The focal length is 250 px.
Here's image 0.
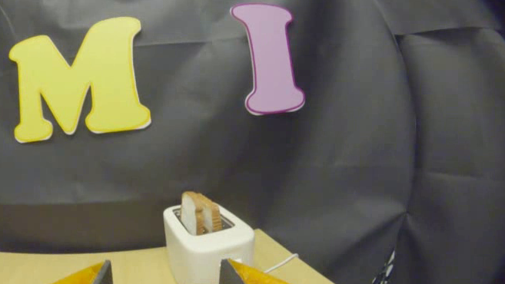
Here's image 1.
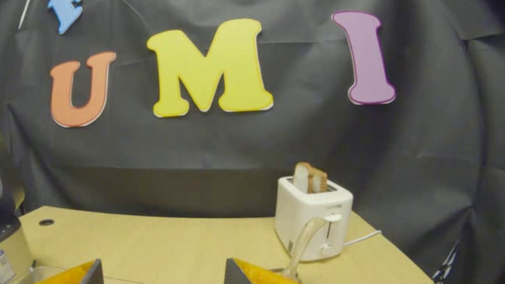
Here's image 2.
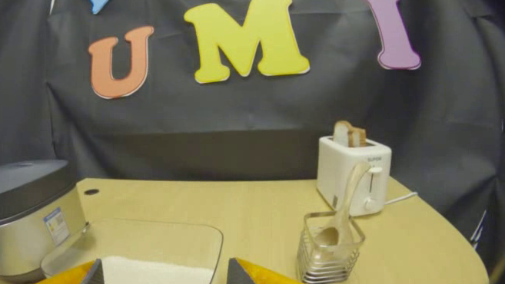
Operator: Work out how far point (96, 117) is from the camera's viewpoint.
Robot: 0.868 m
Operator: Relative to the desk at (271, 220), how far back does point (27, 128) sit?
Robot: 0.245 m
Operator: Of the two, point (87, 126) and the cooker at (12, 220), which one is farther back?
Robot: point (87, 126)
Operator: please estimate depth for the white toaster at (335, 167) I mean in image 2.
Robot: 0.570 m
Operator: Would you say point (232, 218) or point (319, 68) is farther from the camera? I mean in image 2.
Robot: point (319, 68)
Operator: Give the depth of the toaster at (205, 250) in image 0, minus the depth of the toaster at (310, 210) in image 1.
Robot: -0.146 m
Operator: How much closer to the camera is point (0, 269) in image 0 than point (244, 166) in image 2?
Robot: 0.517 m
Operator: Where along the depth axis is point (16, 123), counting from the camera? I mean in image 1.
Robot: 0.735 m
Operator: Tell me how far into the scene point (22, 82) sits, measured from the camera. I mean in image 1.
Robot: 0.703 m
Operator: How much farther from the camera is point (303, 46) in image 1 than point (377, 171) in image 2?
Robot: 0.188 m
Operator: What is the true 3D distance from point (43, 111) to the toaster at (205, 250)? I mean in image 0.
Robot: 0.499 m
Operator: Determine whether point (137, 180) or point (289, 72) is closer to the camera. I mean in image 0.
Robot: point (137, 180)
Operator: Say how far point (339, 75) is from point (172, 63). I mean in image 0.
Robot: 0.432 m
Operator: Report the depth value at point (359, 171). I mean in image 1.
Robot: 0.722 m
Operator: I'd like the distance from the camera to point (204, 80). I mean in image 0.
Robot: 0.554 m
